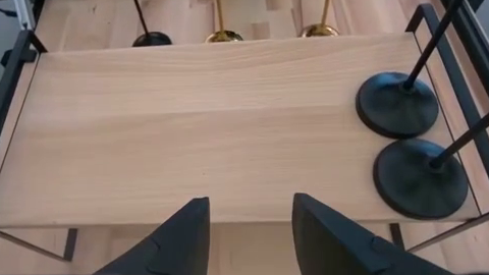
[request] how far in front of the tool tip is the black holder at column 395, row 98, along the approach
Give it in millimeters. No need to be exact.
[reply] 190 mm
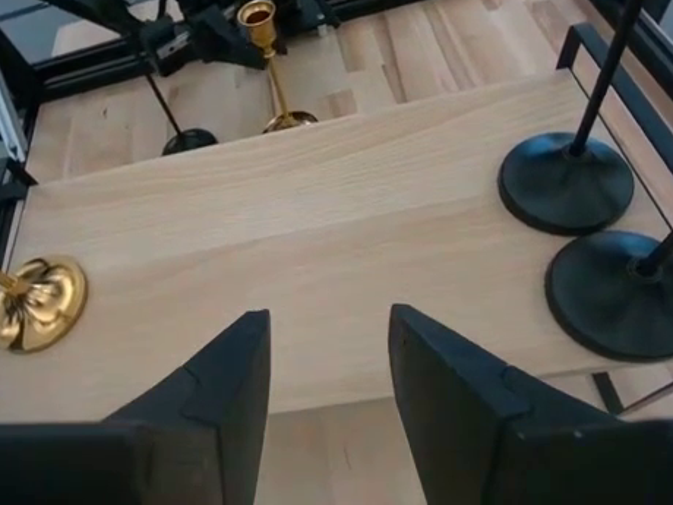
[request] how far in front of the tool tip is the black holder at column 629, row 294, along the approach
Give it in millimeters. No need to be exact.
[reply] 106 mm
